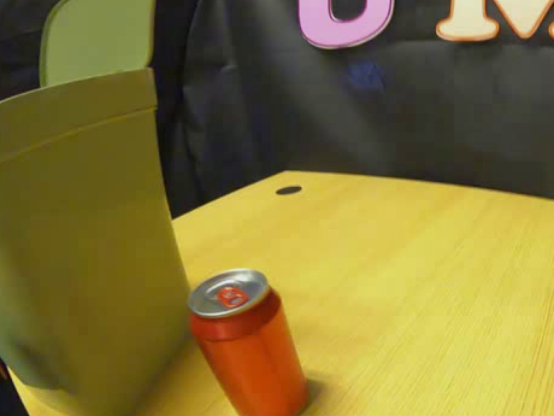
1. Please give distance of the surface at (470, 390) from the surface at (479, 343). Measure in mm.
Roughly 64 millimetres in a straight line.
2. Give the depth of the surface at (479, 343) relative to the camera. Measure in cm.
About 28.2 centimetres.
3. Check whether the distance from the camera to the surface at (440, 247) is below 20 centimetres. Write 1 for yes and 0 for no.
0
